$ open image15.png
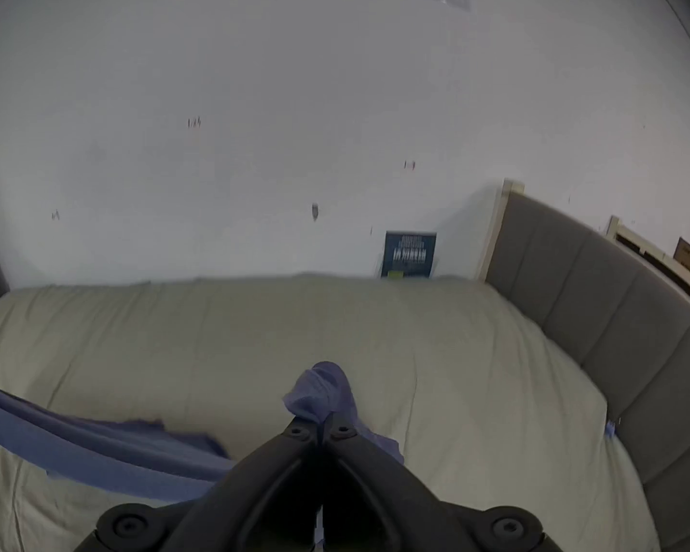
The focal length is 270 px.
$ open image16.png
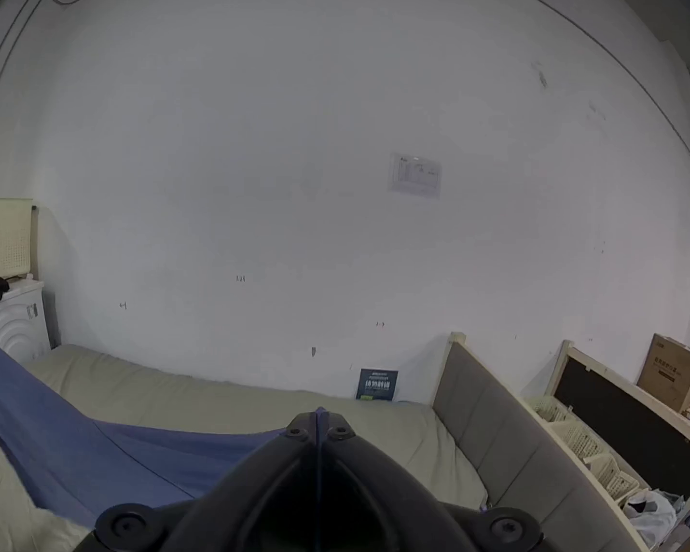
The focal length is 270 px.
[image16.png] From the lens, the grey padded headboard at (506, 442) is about 59 cm away.
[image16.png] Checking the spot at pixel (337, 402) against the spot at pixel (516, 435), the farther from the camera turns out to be the spot at pixel (337, 402).
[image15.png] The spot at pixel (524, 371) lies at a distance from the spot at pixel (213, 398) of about 60 cm.
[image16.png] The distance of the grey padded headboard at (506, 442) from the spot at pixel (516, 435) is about 4 cm.
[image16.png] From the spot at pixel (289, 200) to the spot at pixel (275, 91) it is 50 cm.
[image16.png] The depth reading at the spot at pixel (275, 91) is 99 cm.
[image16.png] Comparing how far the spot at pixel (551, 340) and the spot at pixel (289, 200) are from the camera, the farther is the spot at pixel (551, 340).
